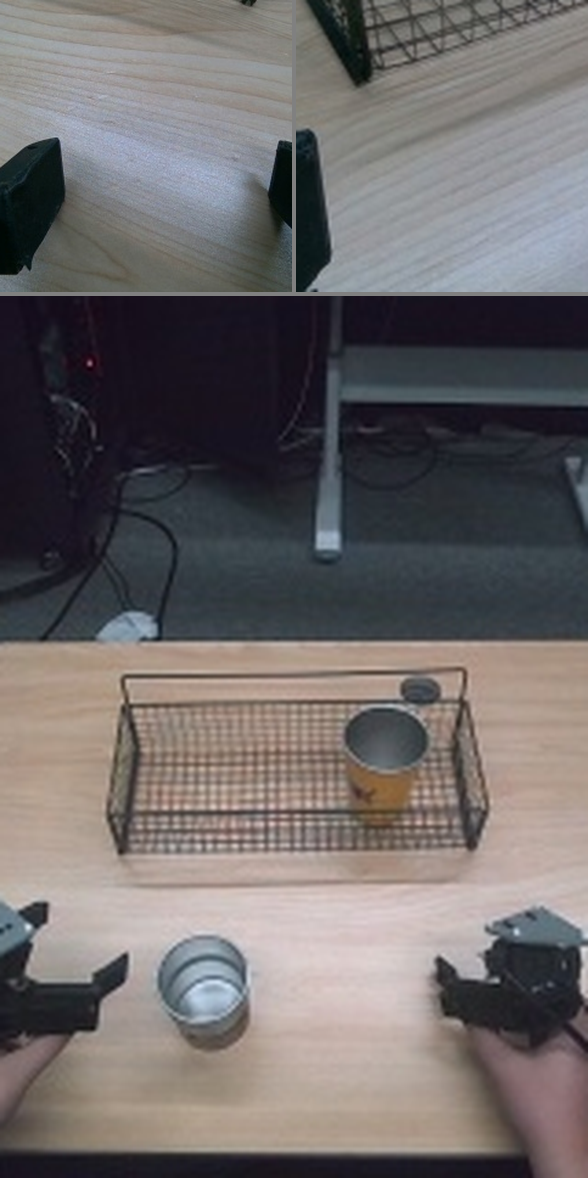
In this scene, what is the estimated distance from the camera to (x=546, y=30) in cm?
25.3

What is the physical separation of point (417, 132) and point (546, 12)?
90mm

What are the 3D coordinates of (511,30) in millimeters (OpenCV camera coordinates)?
(31, -51, 253)

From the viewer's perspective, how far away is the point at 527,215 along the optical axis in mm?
194

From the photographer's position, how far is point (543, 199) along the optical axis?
0.198 m

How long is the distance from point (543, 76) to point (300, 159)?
0.546 ft

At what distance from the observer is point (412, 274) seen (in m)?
0.184

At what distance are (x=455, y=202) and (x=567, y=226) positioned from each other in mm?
38

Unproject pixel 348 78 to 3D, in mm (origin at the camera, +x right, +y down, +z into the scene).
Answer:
(-35, -27, 239)

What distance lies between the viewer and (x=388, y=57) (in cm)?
24.6

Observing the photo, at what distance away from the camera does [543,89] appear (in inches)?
9.05

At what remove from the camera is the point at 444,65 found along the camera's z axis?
241 millimetres

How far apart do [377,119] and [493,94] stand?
1.76 inches

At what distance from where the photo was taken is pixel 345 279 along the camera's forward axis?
185 mm

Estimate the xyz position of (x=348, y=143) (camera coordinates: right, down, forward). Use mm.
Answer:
(-32, -1, 218)

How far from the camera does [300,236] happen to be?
0.273 feet
